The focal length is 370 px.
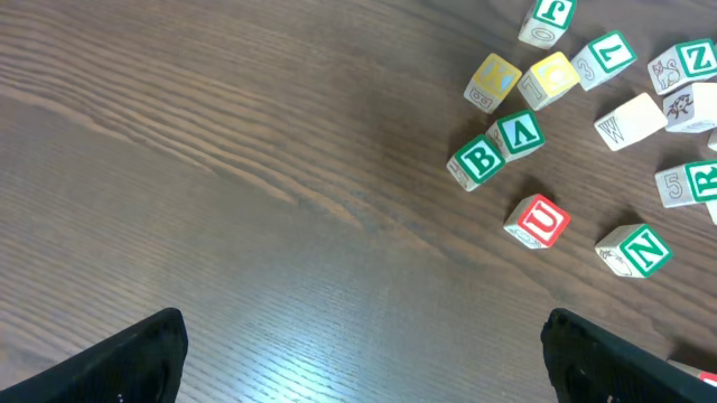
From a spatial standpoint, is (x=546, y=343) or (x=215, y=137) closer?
(x=546, y=343)

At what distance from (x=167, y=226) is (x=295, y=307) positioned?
0.130m

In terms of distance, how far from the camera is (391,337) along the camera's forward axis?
289 mm

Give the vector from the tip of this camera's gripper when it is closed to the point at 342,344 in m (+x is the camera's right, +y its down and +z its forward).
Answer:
(-0.014, 0.080, 0.195)

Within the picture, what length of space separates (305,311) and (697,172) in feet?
1.046

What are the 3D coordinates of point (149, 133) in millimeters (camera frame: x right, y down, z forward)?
(-189, -61, 323)

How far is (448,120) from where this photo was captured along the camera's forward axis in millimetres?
315

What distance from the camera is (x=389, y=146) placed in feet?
1.029

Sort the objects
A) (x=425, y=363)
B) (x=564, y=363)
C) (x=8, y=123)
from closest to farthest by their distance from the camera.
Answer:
(x=564, y=363) < (x=425, y=363) < (x=8, y=123)

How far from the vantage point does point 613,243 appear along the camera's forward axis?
0.274m

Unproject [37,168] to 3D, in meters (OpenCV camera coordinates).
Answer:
(-0.290, -0.030, 0.322)

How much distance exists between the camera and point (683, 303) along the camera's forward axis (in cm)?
28.5

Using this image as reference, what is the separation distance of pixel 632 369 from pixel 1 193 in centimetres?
44.8

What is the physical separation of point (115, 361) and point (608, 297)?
13.04 inches

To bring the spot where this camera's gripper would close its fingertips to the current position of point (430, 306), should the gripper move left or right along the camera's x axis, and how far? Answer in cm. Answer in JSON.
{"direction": "right", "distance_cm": 5.7}

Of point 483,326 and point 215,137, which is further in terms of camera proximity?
point 215,137

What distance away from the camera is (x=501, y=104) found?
0.316m

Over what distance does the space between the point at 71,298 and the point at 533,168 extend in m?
0.404

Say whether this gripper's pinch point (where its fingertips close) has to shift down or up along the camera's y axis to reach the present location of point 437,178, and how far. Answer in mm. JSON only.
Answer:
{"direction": "up", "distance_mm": 53}

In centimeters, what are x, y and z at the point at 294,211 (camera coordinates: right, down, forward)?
(-5.7, 0.8, 30.8)

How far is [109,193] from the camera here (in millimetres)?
316

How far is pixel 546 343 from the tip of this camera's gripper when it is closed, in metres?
0.049

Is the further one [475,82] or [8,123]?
[8,123]

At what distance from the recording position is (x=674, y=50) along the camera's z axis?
0.288 m

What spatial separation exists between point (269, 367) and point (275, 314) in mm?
42

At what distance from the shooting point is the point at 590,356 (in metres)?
0.074

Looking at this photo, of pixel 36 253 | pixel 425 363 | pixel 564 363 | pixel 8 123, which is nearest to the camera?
pixel 564 363
